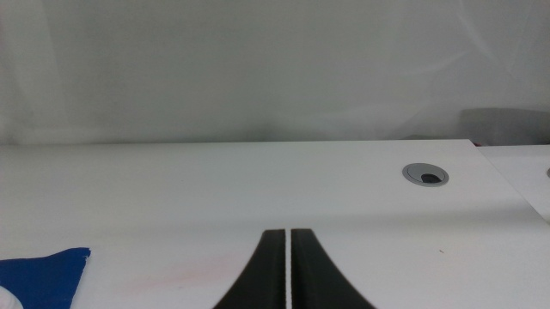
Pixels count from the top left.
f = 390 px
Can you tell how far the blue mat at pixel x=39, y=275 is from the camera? Close to 353 millimeters.
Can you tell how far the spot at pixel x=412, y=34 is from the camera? Close to 561 millimeters.
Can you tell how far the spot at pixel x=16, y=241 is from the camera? Close to 394 millimeters.
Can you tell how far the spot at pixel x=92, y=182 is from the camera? Close to 493 millimeters.
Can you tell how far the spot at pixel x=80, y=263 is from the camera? Close to 367 millimeters.
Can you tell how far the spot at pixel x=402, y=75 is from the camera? Close to 590 millimeters.
